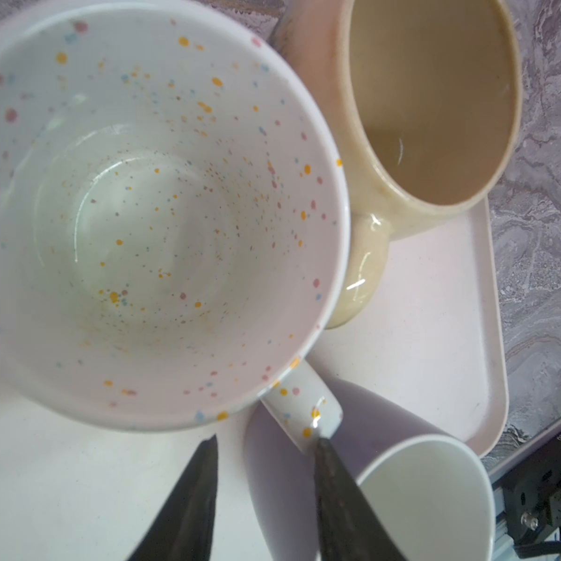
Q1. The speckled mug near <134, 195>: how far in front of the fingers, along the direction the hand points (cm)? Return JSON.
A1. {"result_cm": 7.7}

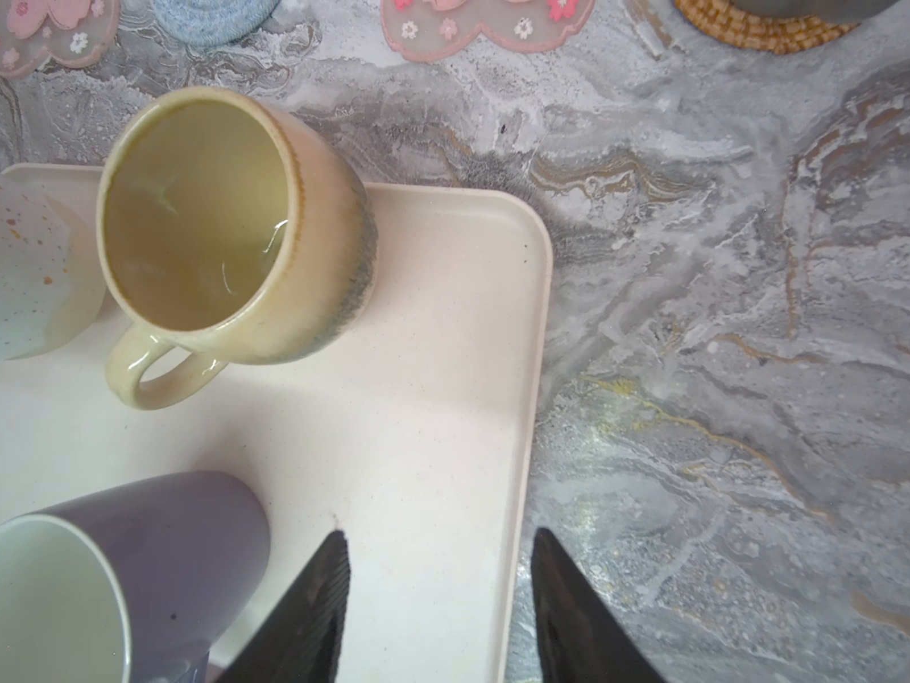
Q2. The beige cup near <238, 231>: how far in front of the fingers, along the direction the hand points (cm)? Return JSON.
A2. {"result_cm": 13.6}

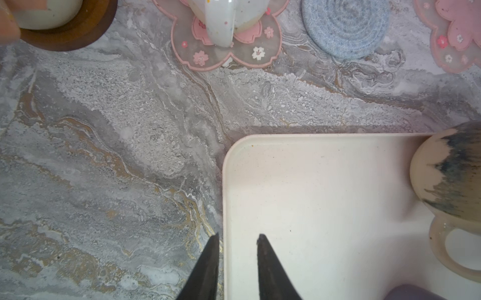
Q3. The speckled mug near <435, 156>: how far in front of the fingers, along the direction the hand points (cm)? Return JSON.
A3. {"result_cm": 7.5}

